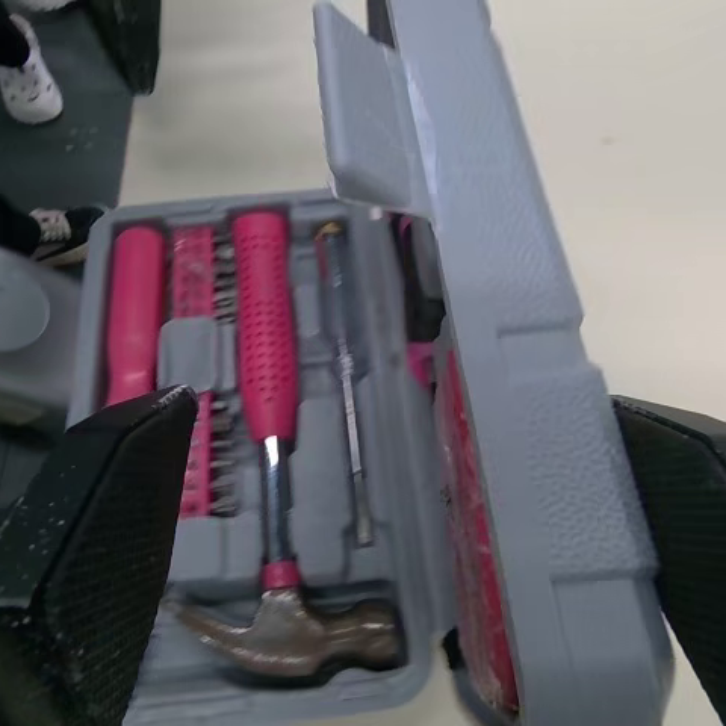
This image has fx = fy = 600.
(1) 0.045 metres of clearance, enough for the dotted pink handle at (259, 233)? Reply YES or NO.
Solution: YES.
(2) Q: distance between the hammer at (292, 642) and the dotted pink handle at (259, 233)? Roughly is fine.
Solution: 0.16 metres.
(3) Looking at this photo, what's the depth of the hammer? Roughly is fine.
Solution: 0.19 metres.
